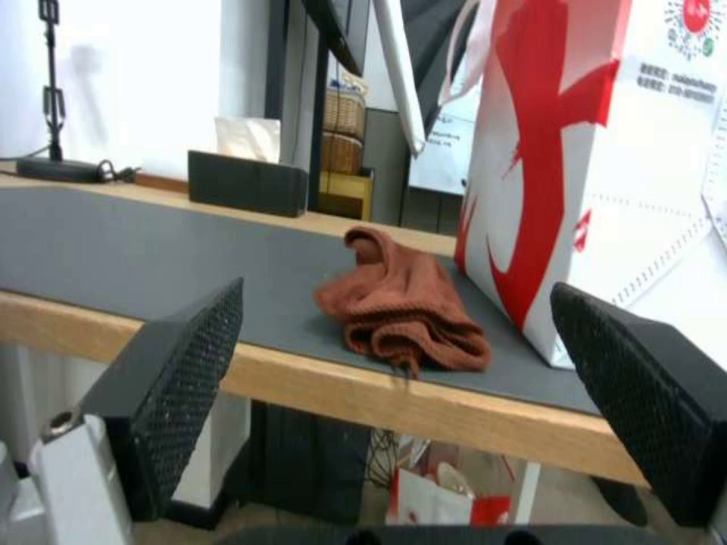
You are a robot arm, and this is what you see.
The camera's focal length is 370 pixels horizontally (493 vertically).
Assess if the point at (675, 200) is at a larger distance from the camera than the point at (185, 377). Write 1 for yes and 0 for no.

1

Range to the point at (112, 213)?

23 inches

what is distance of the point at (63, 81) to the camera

36 inches

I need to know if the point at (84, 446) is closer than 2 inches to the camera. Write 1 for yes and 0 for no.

0

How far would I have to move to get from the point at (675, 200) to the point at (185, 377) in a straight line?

15 inches

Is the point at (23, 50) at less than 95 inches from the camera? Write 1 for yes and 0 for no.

1

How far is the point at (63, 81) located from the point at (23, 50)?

10 inches

